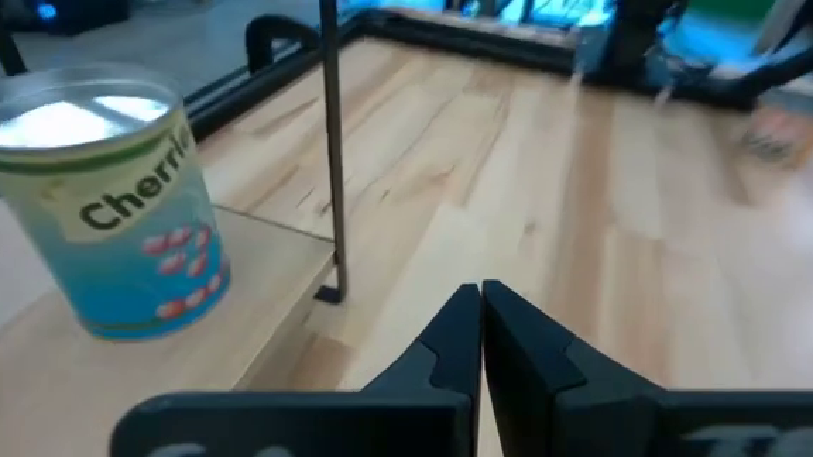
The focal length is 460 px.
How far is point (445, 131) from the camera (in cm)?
46.1
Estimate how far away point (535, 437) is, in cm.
6.7
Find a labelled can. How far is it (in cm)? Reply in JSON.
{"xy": [91, 168], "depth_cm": 15.2}
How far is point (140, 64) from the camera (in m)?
2.370
